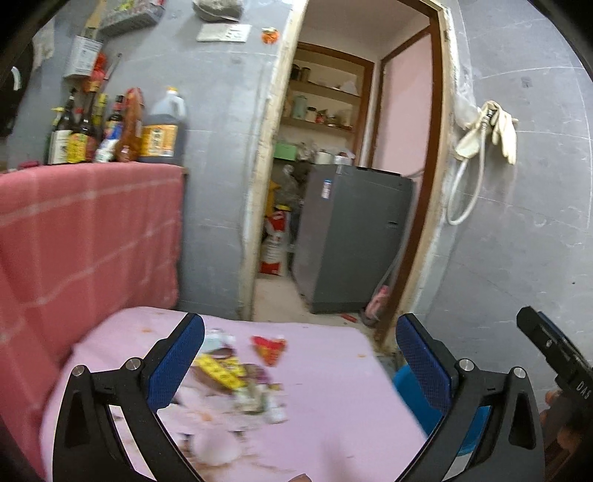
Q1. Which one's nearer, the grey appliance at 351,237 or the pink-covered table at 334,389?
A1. The pink-covered table

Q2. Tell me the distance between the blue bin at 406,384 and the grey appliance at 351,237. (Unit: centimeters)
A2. 85.0 cm

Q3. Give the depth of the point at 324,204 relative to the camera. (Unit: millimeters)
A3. 1180 mm

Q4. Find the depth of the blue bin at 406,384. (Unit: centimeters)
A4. 41.3 cm

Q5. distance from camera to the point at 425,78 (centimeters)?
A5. 97.7 cm

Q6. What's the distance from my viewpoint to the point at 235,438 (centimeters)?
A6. 15.7 cm

